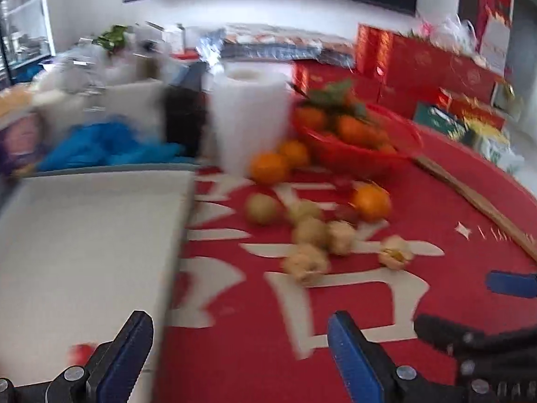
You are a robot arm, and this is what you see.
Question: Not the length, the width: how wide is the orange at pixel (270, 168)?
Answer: 3.8 cm

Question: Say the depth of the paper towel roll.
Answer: 23.3 cm

